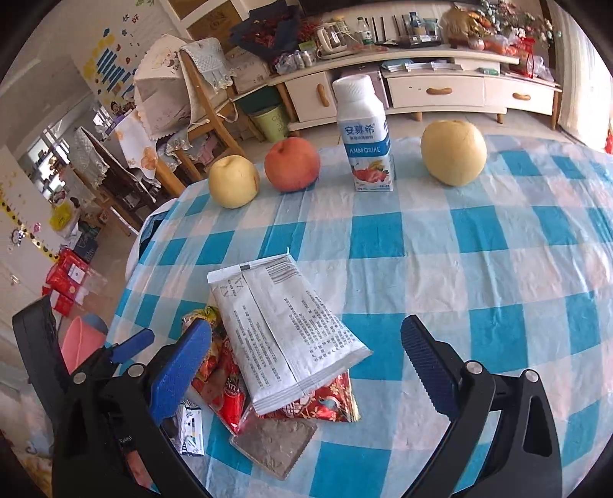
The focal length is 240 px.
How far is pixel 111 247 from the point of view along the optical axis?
6.191 ft

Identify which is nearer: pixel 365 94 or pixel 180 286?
pixel 365 94

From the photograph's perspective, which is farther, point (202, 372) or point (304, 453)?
point (202, 372)

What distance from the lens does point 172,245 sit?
0.377 meters

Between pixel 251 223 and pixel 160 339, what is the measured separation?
0.209 meters

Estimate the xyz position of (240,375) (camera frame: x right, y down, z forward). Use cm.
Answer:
(-5.5, 10.0, 16.9)

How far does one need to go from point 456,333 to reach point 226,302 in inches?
7.68

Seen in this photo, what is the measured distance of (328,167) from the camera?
0.331m

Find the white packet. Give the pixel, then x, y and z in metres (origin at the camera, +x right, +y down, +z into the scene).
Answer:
(284, 333), at (-0.018, 0.060, 0.170)

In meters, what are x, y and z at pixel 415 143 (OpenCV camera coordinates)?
(0.159, -0.164, 0.297)

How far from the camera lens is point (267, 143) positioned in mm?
1532

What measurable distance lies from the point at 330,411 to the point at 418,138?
362 millimetres

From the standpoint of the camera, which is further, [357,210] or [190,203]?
[190,203]

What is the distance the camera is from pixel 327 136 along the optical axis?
1.277 metres

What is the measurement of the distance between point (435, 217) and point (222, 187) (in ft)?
0.904

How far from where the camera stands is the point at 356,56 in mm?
874

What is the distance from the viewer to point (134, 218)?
1.403 m

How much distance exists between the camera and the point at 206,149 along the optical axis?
1.630 m
